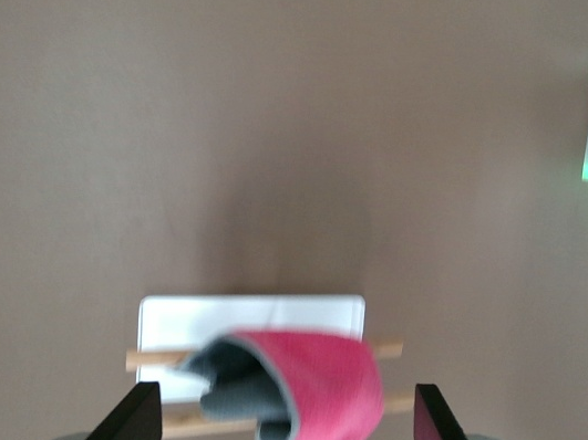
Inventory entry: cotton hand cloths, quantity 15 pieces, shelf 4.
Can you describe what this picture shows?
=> A pink and grey cloth is draped over light wooden bars beside a white panel, on a plain brownish surface, with dark gripper fingers at the bottom edge.
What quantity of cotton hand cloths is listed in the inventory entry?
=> 15 pieces
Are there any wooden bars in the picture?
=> Yes, there are light wooden bars in the picture.
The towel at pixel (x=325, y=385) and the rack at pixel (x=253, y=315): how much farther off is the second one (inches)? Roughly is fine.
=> 7 inches.
